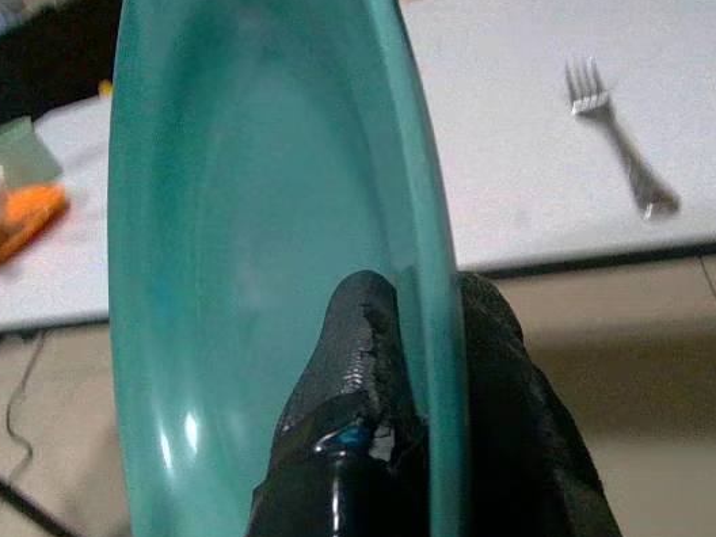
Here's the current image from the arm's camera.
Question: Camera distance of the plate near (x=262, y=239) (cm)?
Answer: 15.2 centimeters.

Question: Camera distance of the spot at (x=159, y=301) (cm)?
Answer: 20.4 centimeters.

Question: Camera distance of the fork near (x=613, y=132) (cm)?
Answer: 35.8 centimeters.

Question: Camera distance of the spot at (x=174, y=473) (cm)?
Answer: 19.8 centimeters.

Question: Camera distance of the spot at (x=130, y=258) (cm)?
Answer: 20.3 centimeters.

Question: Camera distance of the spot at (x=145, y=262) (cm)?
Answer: 20.3 centimeters.

